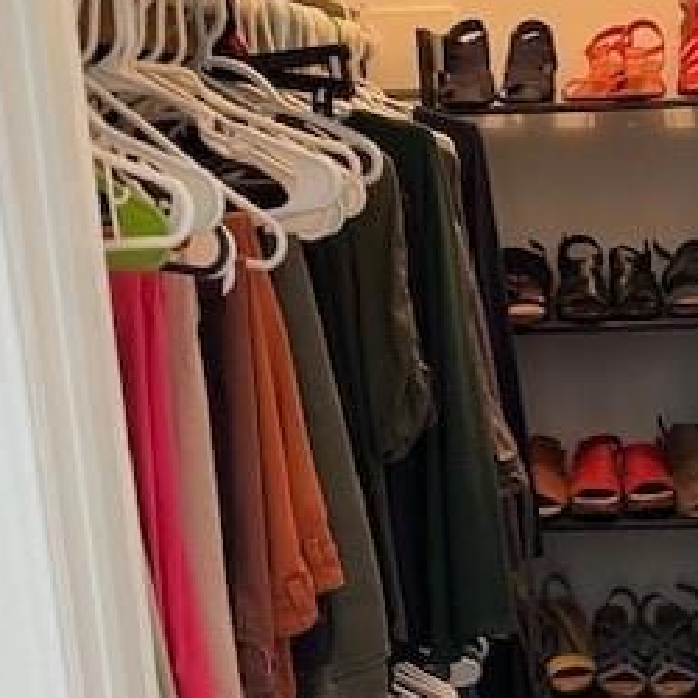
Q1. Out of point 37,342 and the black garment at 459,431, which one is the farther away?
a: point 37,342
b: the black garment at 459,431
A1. b: the black garment at 459,431

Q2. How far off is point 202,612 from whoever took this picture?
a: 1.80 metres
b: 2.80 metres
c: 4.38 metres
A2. a: 1.80 metres

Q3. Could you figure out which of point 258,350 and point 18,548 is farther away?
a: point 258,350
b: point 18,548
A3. a: point 258,350

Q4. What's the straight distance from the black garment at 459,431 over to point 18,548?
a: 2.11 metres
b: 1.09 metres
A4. b: 1.09 metres

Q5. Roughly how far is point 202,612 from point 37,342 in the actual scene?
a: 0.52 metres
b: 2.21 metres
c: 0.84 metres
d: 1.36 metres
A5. a: 0.52 metres

